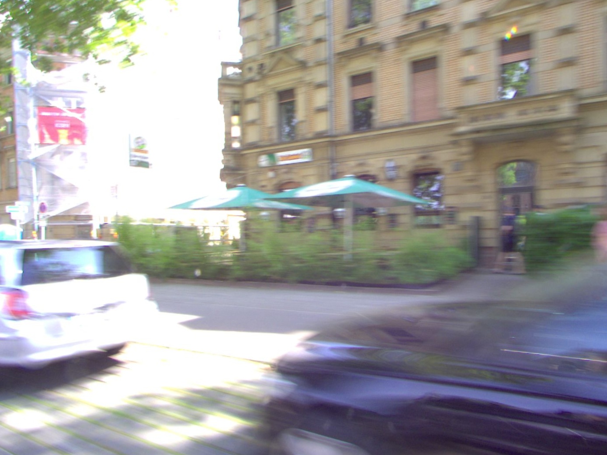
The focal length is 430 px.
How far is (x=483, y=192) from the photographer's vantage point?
13924 millimetres

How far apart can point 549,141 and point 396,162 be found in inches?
198

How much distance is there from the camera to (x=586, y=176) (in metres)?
12.4

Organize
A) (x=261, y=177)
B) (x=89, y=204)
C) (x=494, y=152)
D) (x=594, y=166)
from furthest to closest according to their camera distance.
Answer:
(x=89, y=204) → (x=261, y=177) → (x=494, y=152) → (x=594, y=166)

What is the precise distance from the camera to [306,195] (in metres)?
12.5

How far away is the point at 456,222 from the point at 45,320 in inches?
504

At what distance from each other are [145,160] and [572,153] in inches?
547

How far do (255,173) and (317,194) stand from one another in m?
7.53

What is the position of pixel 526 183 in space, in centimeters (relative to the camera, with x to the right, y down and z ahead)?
(723, -138, 1354)

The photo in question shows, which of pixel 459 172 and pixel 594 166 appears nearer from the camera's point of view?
pixel 594 166

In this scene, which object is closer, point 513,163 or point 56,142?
point 513,163

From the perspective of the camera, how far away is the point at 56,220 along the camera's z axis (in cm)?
2644

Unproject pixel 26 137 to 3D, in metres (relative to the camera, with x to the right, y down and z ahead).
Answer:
(-16.14, -5.01, 26.39)

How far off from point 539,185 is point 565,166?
0.95m

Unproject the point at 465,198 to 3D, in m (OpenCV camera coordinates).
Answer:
(5.51, -0.97, 14.27)

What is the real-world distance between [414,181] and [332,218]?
353cm

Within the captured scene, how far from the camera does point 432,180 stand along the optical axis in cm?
1975

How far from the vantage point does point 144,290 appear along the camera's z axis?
5.41 meters

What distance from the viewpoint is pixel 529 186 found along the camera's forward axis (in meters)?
13.5

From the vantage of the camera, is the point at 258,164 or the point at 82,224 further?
the point at 82,224

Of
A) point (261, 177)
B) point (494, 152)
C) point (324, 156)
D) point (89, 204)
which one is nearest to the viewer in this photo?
point (494, 152)

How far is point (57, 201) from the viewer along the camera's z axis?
94.6 feet

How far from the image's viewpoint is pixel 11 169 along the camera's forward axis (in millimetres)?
32399
